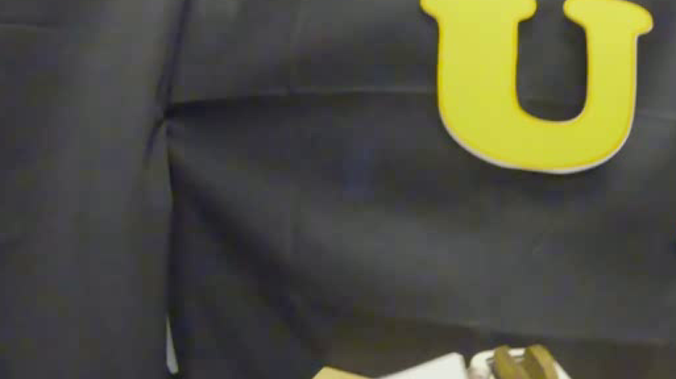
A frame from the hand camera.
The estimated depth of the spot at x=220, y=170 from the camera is 80.7 cm.
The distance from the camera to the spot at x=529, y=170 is 58.6 cm.
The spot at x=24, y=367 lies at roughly 52.1 cm from the camera.
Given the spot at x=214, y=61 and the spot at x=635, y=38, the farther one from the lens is the spot at x=214, y=61.
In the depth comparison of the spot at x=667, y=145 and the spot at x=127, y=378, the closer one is the spot at x=667, y=145.
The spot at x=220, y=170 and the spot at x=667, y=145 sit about 78.9 cm from each other.
